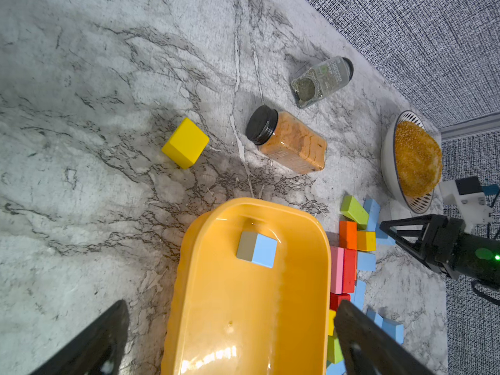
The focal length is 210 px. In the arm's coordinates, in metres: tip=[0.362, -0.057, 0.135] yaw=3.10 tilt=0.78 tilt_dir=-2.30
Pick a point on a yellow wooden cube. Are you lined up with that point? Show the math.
Yellow wooden cube: pixel (331, 324)
Where the gripper would land if it went straight down: (159, 260)
Error right in the image: about 0.028 m
Error up in the image: about -0.001 m
Image right, in the arm's axes = (cos(yaw), sin(yaw)) = (cos(3.10), sin(3.10)) = (-0.999, 0.042)
Image up, in the arm's axes = (-sin(yaw), cos(yaw)) = (-0.042, -0.999)
Move = error right * image right + error up * image up = 0.028 * (-0.999, 0.042) + (-0.001) * (-0.042, -0.999) = (-0.028, 0.002) m
New position = tip + move = (0.362, -0.057) + (-0.028, 0.002) = (0.334, -0.055) m
Length of the move = sqrt((-0.028)^2 + 0.002^2) = 0.028 m
Lined up (within 0.02 m)? 0.028 >= 0.02, so no
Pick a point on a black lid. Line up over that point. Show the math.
Black lid: pixel (262, 122)
Where the gripper would land if it went straight down: (159, 260)
Error right in the image: about 0.098 m
Error up in the image: about 0.134 m
Image right, in the arm's axes = (cos(yaw), sin(yaw)) = (cos(3.10), sin(3.10)) = (-0.999, 0.042)
Image up, in the arm's axes = (-sin(yaw), cos(yaw)) = (-0.042, -0.999)
Move = error right * image right + error up * image up = 0.098 * (-0.999, 0.042) + 0.134 * (-0.042, -0.999) = (-0.104, -0.130) m
New position = tip + move = (0.362, -0.057) + (-0.104, -0.130) = (0.258, -0.187) m
Length of the move = sqrt((-0.104)^2 + (-0.130)^2) = 0.166 m
Lined up before the move (within 0.02 m)? 0.166 >= 0.02, so no
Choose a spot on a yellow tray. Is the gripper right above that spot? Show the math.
Yellow tray: pixel (247, 323)
Where the gripper would land if it went straight down: (159, 260)
Error right in the image: about 0.099 m
Error up in the image: about -0.075 m
Image right, in the arm's axes = (cos(yaw), sin(yaw)) = (cos(3.10), sin(3.10)) = (-0.999, 0.042)
Image up, in the arm's axes = (-sin(yaw), cos(yaw)) = (-0.042, -0.999)
Move = error right * image right + error up * image up = 0.099 * (-0.999, 0.042) + (-0.075) * (-0.042, -0.999) = (-0.096, 0.079) m
New position = tip + move = (0.362, -0.057) + (-0.096, 0.079) = (0.266, 0.022) m
Length of the move = sqrt((-0.096)^2 + 0.079^2) = 0.124 m
Lined up (within 0.02 m)? 0.124 >= 0.02, so no
